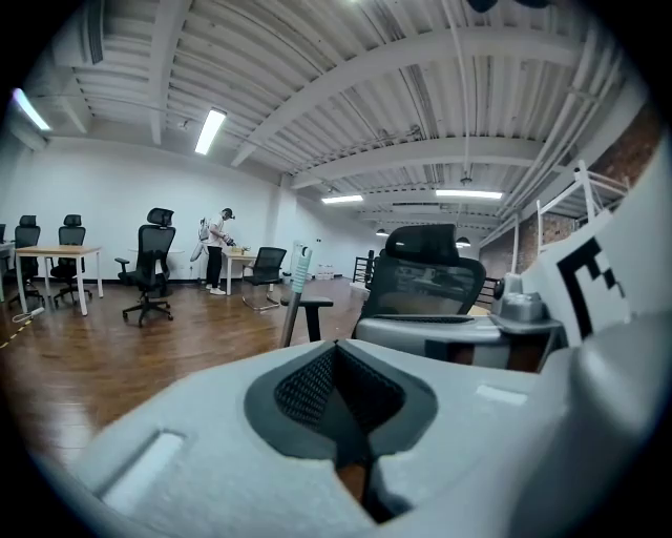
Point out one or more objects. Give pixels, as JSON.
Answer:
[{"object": "handle", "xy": [295, 306]}]

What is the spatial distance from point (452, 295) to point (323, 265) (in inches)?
208.86

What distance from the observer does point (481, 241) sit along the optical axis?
13.182ft

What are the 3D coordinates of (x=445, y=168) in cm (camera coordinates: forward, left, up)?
(243.4, -212.1, 187.0)

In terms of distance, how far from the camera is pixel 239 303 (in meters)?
2.321

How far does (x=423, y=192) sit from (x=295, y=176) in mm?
3389

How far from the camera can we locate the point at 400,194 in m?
4.001

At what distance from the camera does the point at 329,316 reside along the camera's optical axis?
245.1cm

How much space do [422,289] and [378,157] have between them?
2693 millimetres

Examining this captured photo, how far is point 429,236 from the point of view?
1.777ft

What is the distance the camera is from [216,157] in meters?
2.476

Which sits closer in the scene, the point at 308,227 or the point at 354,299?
the point at 354,299

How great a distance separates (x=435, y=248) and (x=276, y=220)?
394.5cm

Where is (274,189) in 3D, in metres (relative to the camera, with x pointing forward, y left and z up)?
(3.745, 1.590, 1.959)

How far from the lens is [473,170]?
217.7 cm

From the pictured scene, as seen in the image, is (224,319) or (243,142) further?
(243,142)

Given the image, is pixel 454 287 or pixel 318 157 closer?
pixel 454 287

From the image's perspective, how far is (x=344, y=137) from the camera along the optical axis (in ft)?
7.303
